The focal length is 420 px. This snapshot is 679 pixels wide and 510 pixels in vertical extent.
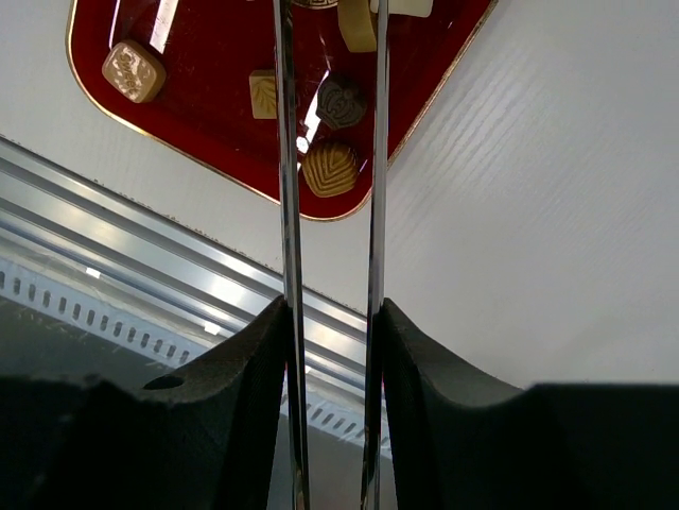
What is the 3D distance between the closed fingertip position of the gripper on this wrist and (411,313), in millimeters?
156

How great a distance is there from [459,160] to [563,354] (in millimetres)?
173

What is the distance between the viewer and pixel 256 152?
0.781 ft

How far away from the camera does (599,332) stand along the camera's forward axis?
0.289 meters

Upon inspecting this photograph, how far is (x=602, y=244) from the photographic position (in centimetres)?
25.4

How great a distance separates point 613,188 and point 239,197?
22.0 cm

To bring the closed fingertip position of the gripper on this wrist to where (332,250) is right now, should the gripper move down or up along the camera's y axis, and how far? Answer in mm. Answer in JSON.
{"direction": "up", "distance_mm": 21}

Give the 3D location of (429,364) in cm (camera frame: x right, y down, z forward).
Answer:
(1.8, 2.3, 8.5)

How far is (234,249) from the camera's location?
27.7cm

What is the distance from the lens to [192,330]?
31.7 cm

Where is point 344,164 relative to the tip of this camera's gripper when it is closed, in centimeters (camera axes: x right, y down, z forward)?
(0.4, -6.6, 7.2)

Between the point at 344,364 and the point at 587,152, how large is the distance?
218mm

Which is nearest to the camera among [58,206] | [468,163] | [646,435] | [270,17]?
[646,435]

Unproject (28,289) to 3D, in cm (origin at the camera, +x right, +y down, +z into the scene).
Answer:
(-23.4, 2.6, 30.7)

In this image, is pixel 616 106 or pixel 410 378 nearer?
pixel 410 378

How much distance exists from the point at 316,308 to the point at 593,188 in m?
0.189

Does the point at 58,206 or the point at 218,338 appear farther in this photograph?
the point at 218,338

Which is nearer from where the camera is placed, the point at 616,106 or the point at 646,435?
the point at 646,435

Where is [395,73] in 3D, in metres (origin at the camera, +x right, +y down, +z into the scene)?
(0.027, -0.091, 0.209)

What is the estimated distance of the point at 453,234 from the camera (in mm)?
258

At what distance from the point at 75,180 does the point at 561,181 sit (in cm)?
29.3

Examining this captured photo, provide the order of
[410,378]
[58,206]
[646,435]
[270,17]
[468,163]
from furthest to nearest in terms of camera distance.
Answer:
[58,206] > [468,163] > [270,17] > [410,378] > [646,435]

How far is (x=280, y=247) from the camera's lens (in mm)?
273

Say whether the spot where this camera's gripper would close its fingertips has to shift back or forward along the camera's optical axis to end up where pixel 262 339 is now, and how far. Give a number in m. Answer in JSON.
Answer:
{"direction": "back", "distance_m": 0.051}

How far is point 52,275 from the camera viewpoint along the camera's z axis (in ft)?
0.981

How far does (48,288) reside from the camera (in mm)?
305

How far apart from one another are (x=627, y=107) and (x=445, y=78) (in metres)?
0.101
